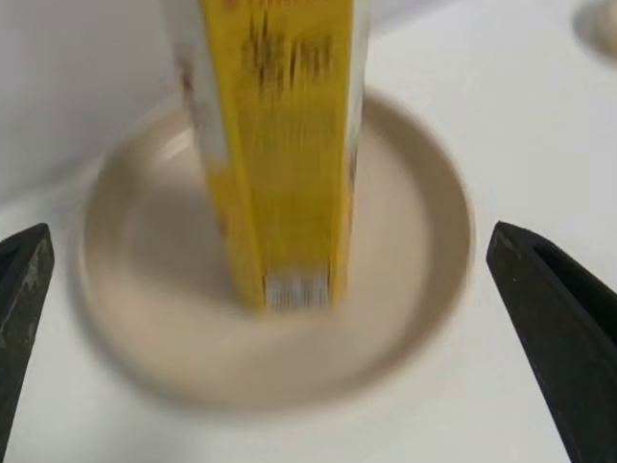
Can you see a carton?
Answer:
Yes.
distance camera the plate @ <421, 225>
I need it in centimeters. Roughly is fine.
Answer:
37 cm.
